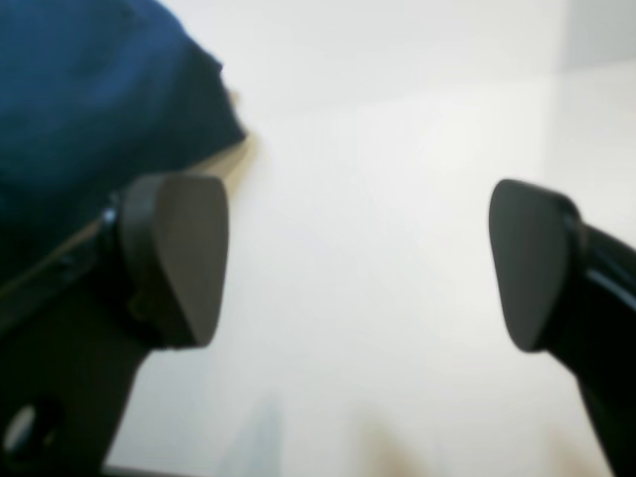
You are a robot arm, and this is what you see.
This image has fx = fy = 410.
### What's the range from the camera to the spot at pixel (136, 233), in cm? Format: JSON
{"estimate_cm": 7.1}

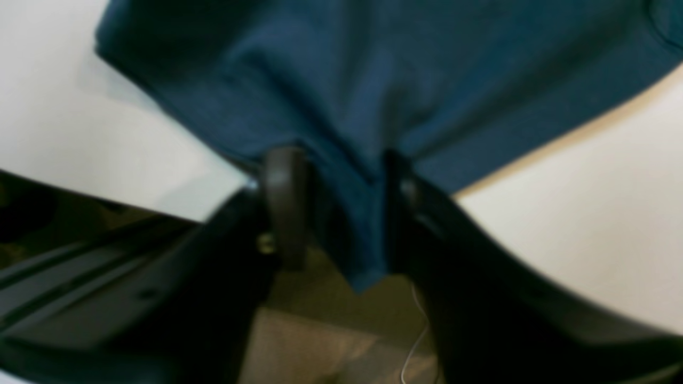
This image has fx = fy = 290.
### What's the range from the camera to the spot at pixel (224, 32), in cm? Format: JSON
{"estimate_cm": 9.4}

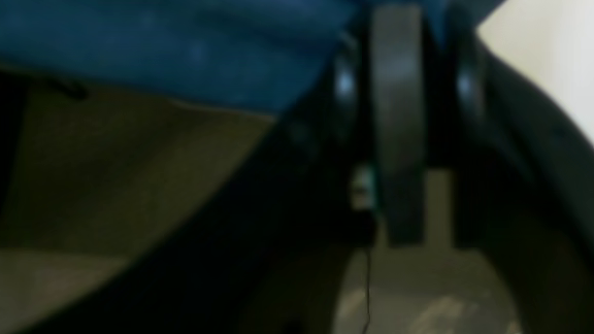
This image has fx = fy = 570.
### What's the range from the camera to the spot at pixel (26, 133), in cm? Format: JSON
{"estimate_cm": 92.3}

